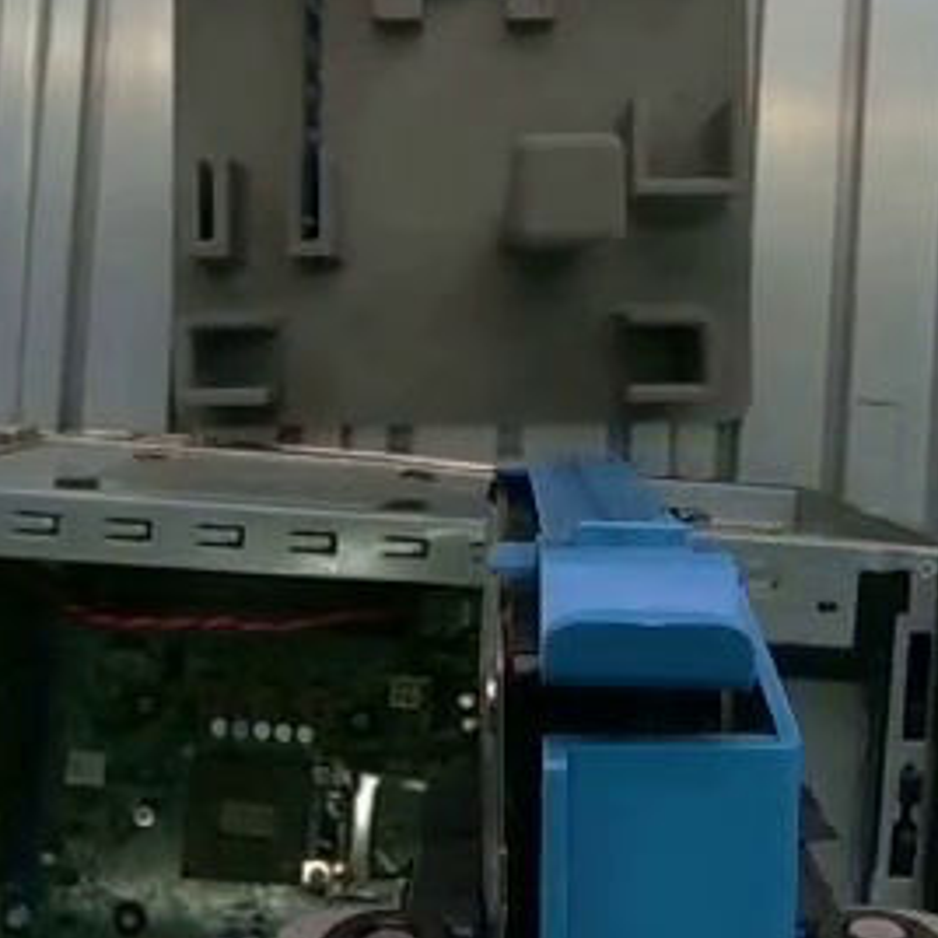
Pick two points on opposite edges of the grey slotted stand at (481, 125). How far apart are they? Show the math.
Physical span ≈ 20.4 cm
Opposite edges: (181, 128), (752, 123)
Span in pixels = √((752 - 181)² + (128 - 123)²) = 571 px
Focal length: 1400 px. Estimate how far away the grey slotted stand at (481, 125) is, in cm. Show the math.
Distance = focal length × physical span / span in pixels = 1400 × 20.4 / 571 = 50.0 cm
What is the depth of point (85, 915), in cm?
48.0
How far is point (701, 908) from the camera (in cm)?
11.2
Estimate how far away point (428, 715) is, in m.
0.48
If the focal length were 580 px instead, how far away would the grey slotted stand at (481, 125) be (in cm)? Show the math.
Distance = focal length × physical span / span in pixels = 580 × 20.4 / 571 = 20.7 cm
